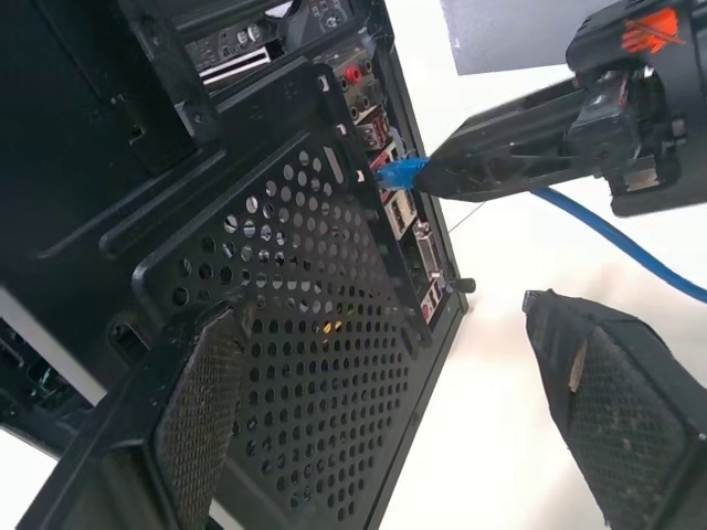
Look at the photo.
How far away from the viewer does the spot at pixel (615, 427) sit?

Roughly 6.8 centimeters from the viewpoint.

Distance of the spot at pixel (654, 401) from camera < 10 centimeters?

Yep

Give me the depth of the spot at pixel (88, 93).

9.1 centimeters or so.

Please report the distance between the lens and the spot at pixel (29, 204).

It's roughly 8.2 centimeters from the lens.

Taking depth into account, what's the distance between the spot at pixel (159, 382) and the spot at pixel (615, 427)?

~7.1 centimeters

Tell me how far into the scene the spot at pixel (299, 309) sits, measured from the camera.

It's 15.2 centimeters away.

